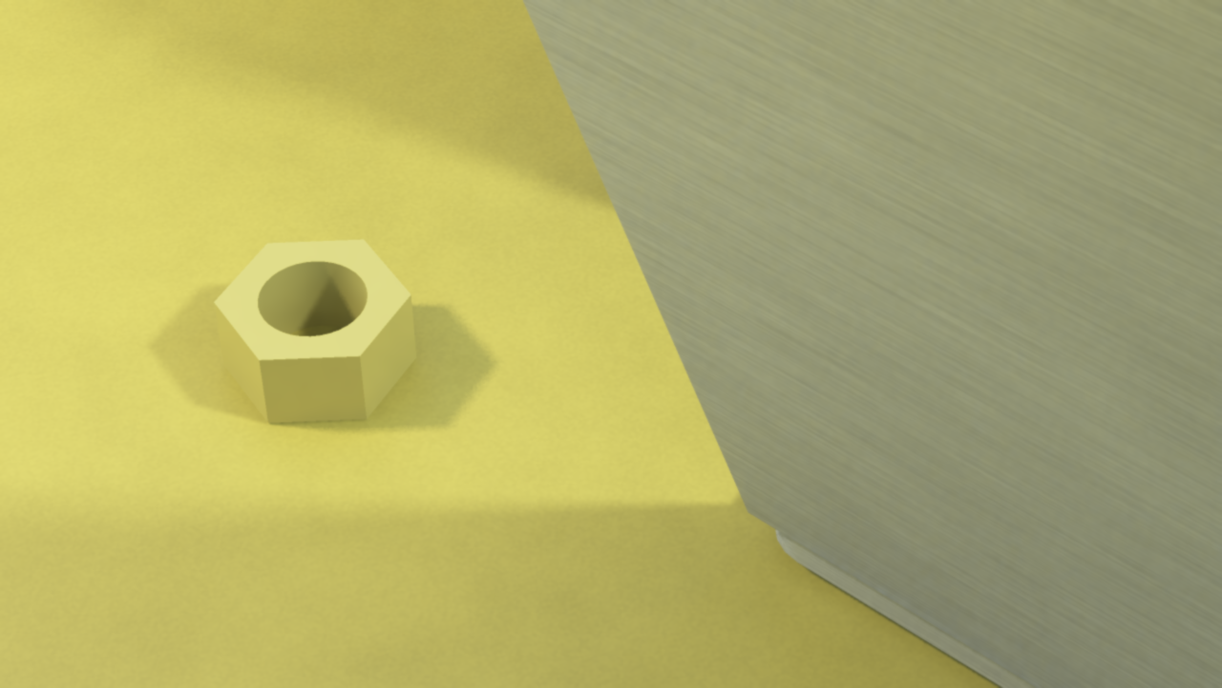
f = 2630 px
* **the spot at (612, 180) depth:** 297 mm
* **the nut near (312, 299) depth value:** 408 mm
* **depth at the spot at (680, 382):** 402 mm
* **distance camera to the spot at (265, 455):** 392 mm
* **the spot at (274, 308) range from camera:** 404 mm
